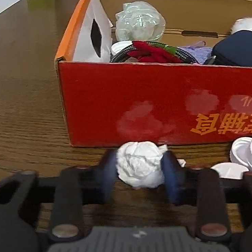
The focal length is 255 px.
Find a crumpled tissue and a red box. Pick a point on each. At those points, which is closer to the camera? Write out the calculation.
Crumpled tissue: pixel (141, 164), depth ≈ 13.7 cm
Red box: pixel (211, 104), depth ≈ 16.4 cm
Depths: 13.7 < 16.4
Answer: crumpled tissue
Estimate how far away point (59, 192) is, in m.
0.079
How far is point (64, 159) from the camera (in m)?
0.176
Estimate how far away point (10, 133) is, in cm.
19.1
